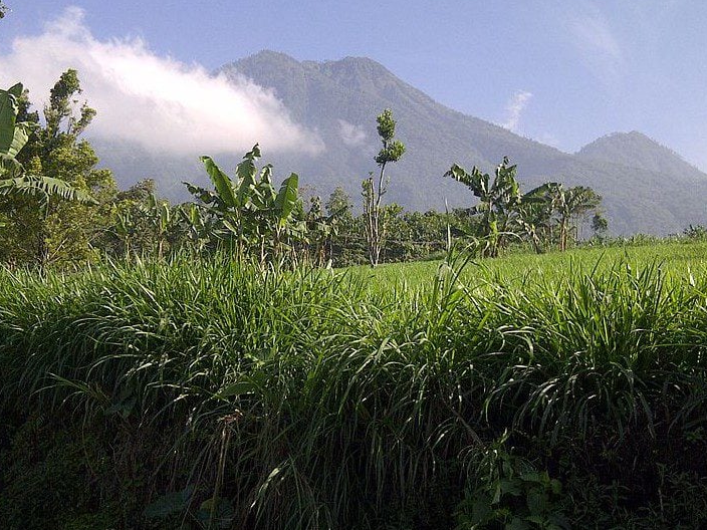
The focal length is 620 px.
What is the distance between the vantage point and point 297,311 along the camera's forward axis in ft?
13.6

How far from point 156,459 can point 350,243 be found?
3847 centimetres

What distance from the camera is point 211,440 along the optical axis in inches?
131

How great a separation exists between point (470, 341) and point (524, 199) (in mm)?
20199

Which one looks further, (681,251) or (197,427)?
(681,251)

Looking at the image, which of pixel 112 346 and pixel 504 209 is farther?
pixel 504 209

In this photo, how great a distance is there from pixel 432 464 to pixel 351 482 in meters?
0.44

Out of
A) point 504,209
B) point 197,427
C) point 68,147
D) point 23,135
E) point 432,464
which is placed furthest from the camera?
point 504,209

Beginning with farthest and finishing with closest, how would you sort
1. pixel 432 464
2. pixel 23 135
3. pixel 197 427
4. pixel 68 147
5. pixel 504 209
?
pixel 504 209
pixel 68 147
pixel 23 135
pixel 197 427
pixel 432 464

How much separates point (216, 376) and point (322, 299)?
3.04 feet

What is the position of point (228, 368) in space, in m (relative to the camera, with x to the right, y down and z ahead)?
(-0.74, 0.61, 3.69)

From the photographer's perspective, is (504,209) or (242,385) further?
(504,209)

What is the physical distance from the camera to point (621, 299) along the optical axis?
2.94 metres

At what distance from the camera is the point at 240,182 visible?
13167 millimetres

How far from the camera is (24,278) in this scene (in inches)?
241

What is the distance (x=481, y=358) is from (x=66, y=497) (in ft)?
9.21

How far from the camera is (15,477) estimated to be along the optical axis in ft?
14.3

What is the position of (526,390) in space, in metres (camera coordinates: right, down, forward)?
(0.81, 0.59, 2.92)

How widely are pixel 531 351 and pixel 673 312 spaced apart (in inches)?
28.6

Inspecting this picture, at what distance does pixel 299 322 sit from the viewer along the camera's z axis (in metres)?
3.94

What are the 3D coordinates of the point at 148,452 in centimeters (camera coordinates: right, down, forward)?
(-122, 112, 373)

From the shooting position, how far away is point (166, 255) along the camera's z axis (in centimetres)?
572

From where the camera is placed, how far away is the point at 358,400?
304 cm
